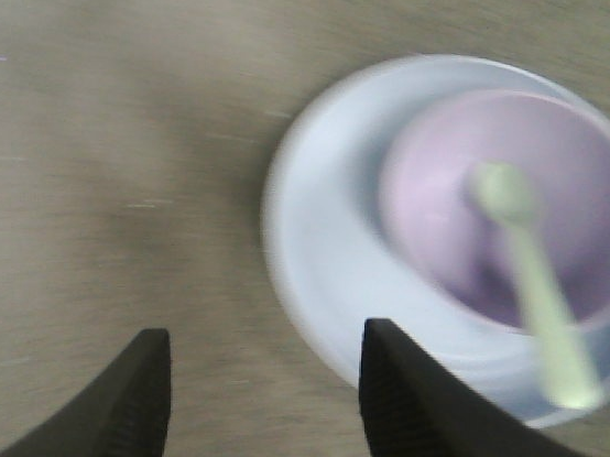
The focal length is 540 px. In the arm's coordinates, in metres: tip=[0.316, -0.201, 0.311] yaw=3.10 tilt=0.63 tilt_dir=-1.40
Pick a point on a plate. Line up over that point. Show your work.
Plate: pixel (337, 275)
Going straight down, the gripper lands at: (310, 353)
Offset right in the image ≈ 0.018 m
Offset up in the image ≈ 0.046 m
Image right, in the arm's axes = (cos(yaw), sin(yaw)) = (cos(3.10), sin(3.10)) = (-0.999, 0.042)
Image up, in the arm's axes = (-sin(yaw), cos(yaw)) = (-0.042, -0.999)
Move = offset right × image right + offset up × image up = 0.018 × (-0.999, 0.042) + 0.046 × (-0.042, -0.999) = (-0.020, -0.045) m
Target = tip + move = (0.316, -0.201) + (-0.020, -0.045) = (0.296, -0.246) m
Distance to move = √((-0.020)² + (-0.045)²) = 0.049 m
Already lined up (within 0.02 m)? 0.049 ≥ 0.02, so no
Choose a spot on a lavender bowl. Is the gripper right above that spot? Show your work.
Lavender bowl: pixel (569, 151)
Going straight down, the gripper lands at: (310, 353)
Offset right in the image ≈ 0.156 m
Offset up in the image ≈ 0.118 m
Image right, in the arm's axes = (cos(yaw), sin(yaw)) = (cos(3.10), sin(3.10)) = (-0.999, 0.042)
Image up, in the arm's axes = (-sin(yaw), cos(yaw)) = (-0.042, -0.999)
Move = offset right × image right + offset up × image up = 0.156 × (-0.999, 0.042) + 0.118 × (-0.042, -0.999) = (-0.161, -0.111) m
Target = tip + move = (0.316, -0.201) + (-0.161, -0.111) = (0.155, -0.312) m
Distance to move = √((-0.161)² + (-0.111)²) = 0.196 m
Lined up (within 0.02 m)? 0.196 ≥ 0.02, so no
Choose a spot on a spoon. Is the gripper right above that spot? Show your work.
Spoon: pixel (501, 189)
Going straight down, the gripper lands at: (310, 353)
Offset right in the image ≈ 0.119 m
Offset up in the image ≈ 0.098 m
Image right, in the arm's axes = (cos(yaw), sin(yaw)) = (cos(3.10), sin(3.10)) = (-0.999, 0.042)
Image up, in the arm's axes = (-sin(yaw), cos(yaw)) = (-0.042, -0.999)
Move = offset right × image right + offset up × image up = 0.119 × (-0.999, 0.042) + 0.098 × (-0.042, -0.999) = (-0.123, -0.093) m
Target = tip + move = (0.316, -0.201) + (-0.123, -0.093) = (0.193, -0.294) m
Distance to move = √((-0.123)² + (-0.093)²) = 0.154 m
Lined up (within 0.02 m)? 0.154 ≥ 0.02, so no
